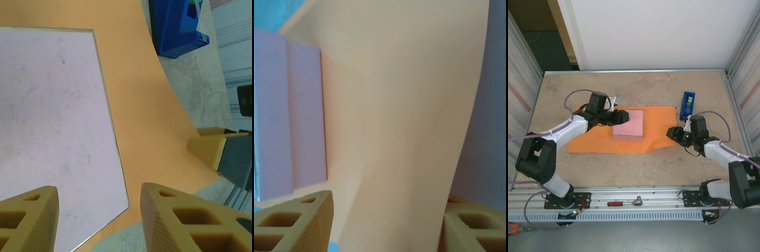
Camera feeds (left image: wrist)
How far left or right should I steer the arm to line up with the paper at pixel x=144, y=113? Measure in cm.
Right: 6.9 centimetres

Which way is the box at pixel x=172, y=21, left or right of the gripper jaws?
Right

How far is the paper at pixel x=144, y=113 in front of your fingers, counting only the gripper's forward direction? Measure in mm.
Approximately 228 millimetres

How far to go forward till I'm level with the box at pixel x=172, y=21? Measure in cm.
Approximately 29.5 centimetres

